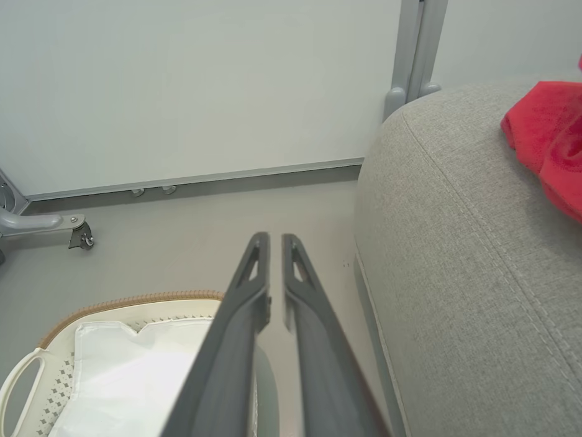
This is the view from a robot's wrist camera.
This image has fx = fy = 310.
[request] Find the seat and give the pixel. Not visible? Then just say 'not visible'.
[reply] (487, 292)
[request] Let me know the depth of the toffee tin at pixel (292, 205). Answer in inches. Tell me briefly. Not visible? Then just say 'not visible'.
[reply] not visible
